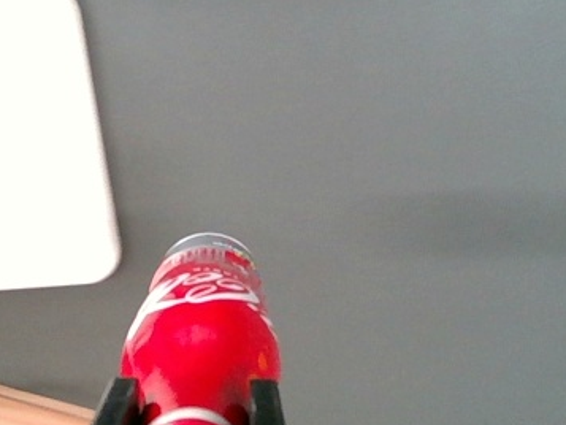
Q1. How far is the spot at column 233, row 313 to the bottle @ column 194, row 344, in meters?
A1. approximately 0.018 meters

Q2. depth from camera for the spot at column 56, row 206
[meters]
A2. approximately 0.512 meters

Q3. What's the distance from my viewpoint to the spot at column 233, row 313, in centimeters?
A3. approximately 16.7 centimeters

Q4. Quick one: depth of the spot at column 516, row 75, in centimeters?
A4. approximately 50.2 centimeters

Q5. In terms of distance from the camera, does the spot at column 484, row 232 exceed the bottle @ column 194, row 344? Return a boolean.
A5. true

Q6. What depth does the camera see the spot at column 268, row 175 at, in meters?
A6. approximately 0.516 meters

